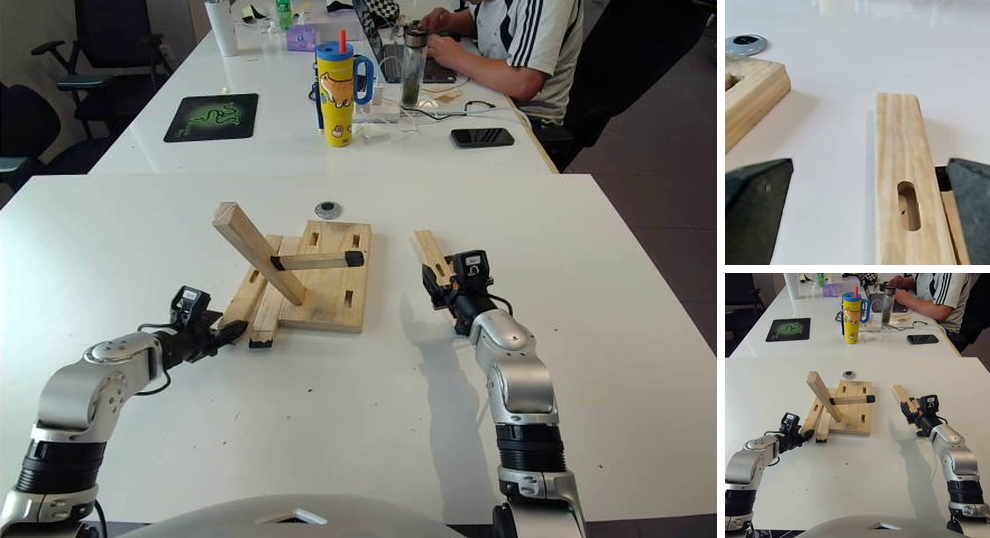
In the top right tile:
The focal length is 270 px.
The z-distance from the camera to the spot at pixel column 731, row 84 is 22 centimetres.
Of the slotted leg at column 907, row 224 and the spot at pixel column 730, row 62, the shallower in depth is the slotted leg at column 907, row 224.
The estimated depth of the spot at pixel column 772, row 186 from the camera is 8 centimetres.
